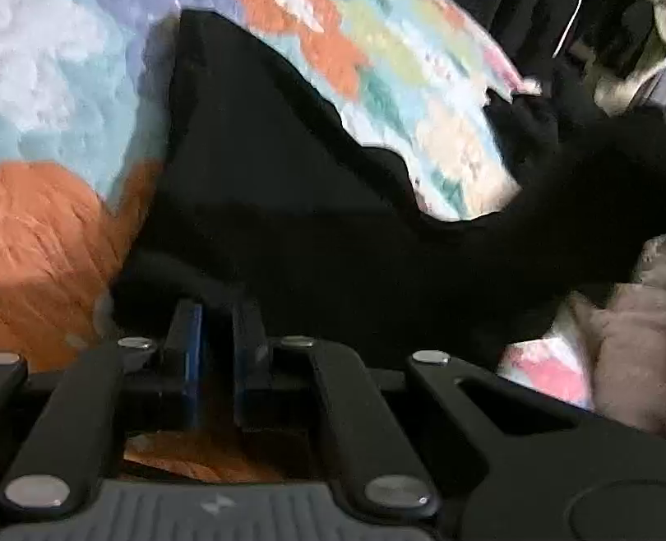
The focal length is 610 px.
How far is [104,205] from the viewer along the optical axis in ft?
0.75

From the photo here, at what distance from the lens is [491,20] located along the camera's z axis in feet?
4.20

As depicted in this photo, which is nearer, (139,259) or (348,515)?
(348,515)

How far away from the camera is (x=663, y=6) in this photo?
1.41 m

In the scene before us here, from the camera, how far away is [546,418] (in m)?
0.08

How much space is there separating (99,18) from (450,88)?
1.507ft

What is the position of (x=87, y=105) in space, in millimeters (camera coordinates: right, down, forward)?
(-107, -71, 247)

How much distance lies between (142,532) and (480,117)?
67.6 centimetres

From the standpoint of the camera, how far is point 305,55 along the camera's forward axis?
1.410 ft

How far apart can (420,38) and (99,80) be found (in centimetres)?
51.8

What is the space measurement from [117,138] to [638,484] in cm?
24.2

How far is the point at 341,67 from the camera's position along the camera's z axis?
18.24 inches

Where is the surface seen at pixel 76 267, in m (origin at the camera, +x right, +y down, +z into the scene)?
(-0.090, 0.000, 0.203)

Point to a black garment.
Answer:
(292,173)

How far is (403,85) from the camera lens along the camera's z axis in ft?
1.79

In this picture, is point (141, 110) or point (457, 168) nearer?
point (141, 110)

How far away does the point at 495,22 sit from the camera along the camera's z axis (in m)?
1.31

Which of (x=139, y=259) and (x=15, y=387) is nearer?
(x=15, y=387)
